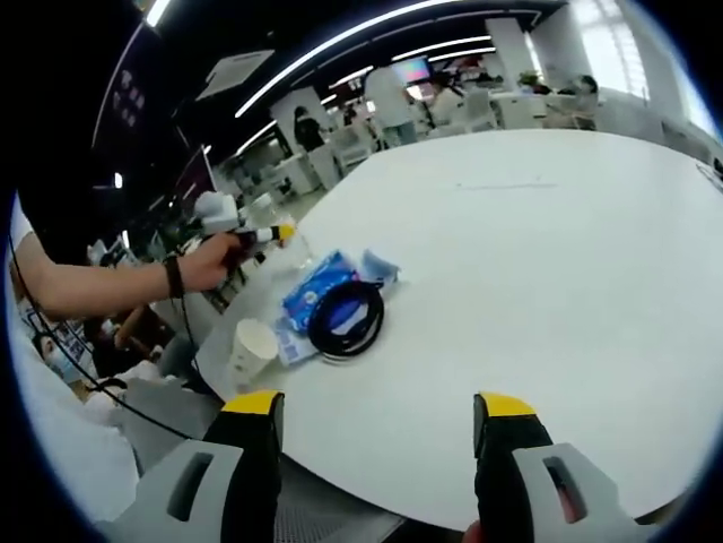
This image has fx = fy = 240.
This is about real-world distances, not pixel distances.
The direct distance between the point at (262, 146) and the point at (252, 299) works out to 195.7 inches.
The point at (341, 121) lies at roughly 105.0 inches from the camera.
The point at (389, 391) sits 9.4 inches from the camera.
The additional distance from the camera to the point at (252, 299), beyond the point at (551, 406), is 14.3 inches.
Given the point at (262, 146) and the point at (510, 171), the farther one from the lens is the point at (262, 146).
The distance of the point at (389, 391) from the point at (551, 406) is about 6.7 inches.
In this image, the depth of the point at (403, 395) is roughly 9.0 inches.
